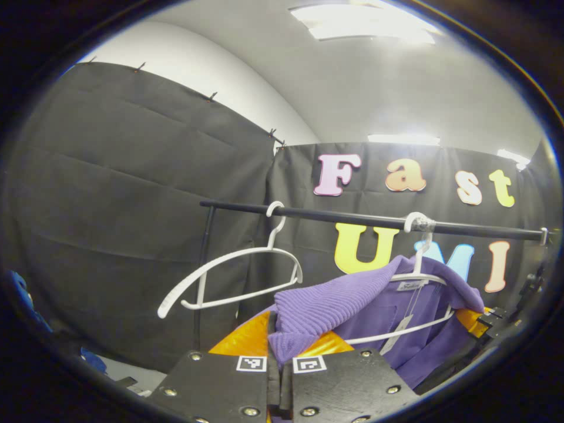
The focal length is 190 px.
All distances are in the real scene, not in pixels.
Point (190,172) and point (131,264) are 24.7 in apart.
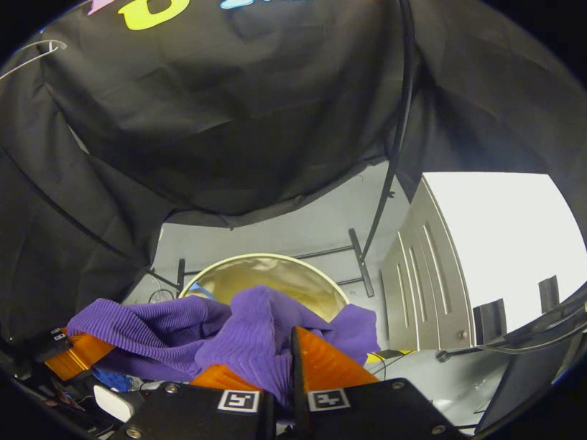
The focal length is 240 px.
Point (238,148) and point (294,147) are 9.1 in apart.
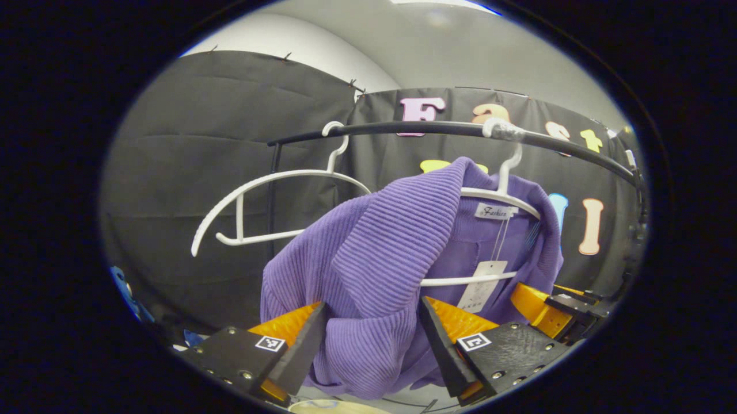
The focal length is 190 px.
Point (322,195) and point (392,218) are 39.9 in apart.
